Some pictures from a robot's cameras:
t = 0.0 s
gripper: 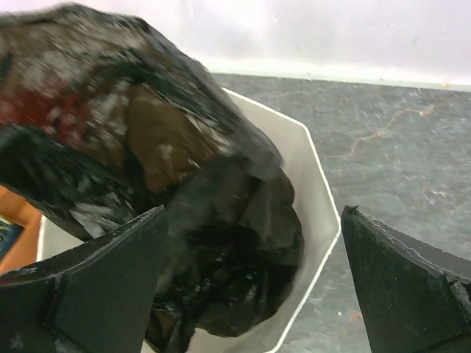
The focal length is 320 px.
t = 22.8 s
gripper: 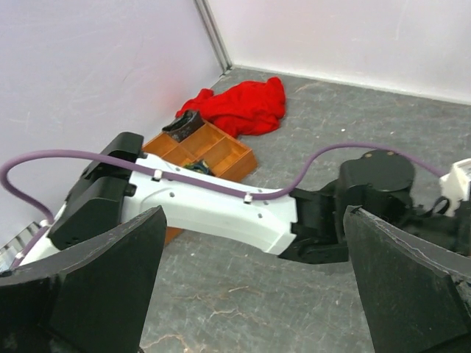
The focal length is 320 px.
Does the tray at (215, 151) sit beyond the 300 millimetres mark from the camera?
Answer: yes
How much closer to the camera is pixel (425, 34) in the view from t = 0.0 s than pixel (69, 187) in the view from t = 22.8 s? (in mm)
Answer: 333
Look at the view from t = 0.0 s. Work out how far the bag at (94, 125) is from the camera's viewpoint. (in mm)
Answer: 185
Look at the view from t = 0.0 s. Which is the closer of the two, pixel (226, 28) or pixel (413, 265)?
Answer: pixel (413, 265)
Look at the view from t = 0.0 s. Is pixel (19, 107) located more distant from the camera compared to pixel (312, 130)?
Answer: no
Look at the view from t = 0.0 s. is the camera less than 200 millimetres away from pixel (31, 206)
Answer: no
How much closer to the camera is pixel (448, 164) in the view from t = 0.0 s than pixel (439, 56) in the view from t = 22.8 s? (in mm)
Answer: 87
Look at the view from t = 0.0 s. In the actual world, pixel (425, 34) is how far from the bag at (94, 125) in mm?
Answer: 580
